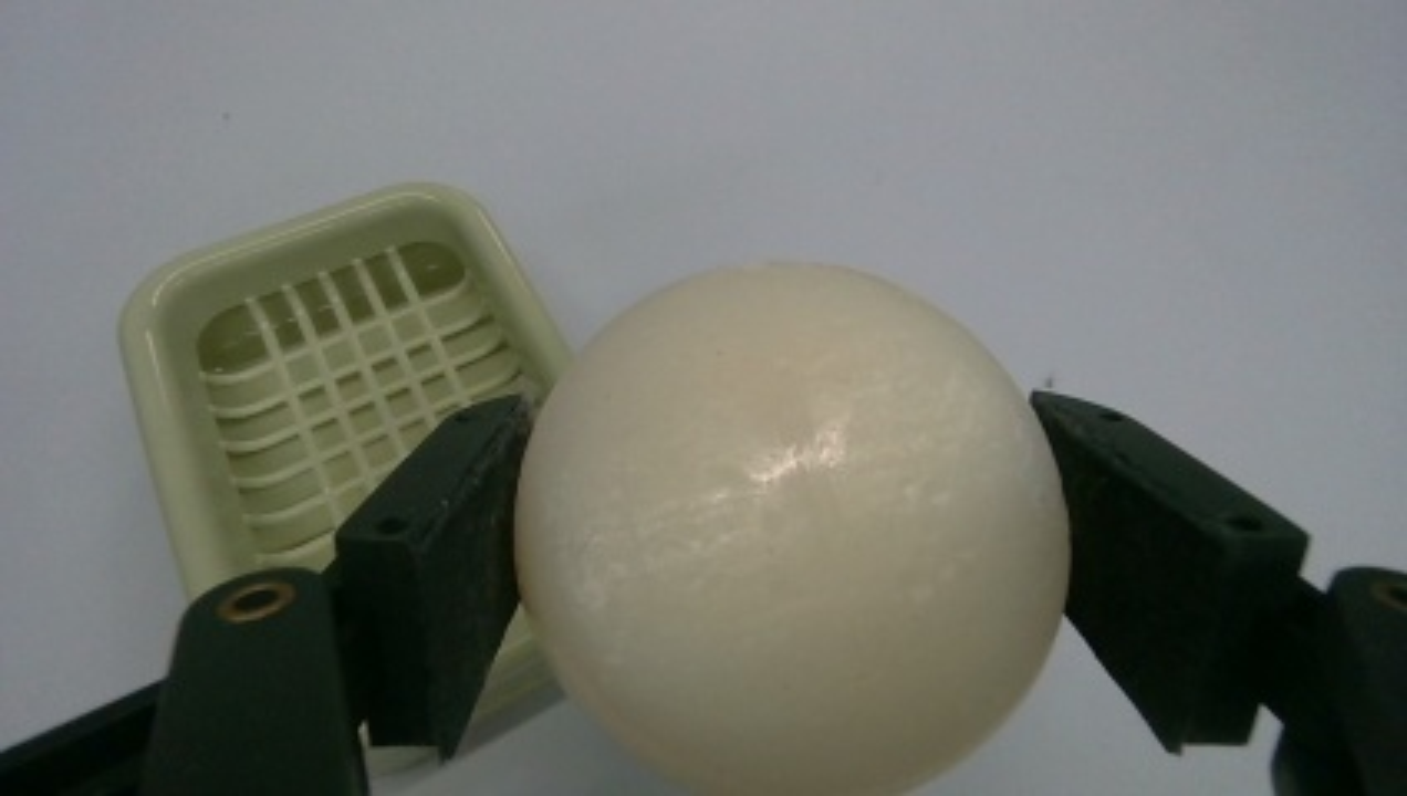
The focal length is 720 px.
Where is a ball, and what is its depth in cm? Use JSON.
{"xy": [794, 535], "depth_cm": 7.2}
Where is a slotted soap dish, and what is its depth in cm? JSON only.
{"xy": [333, 326], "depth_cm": 17.7}
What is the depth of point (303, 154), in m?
0.224
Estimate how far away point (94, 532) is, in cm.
16.4
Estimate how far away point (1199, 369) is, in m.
0.216
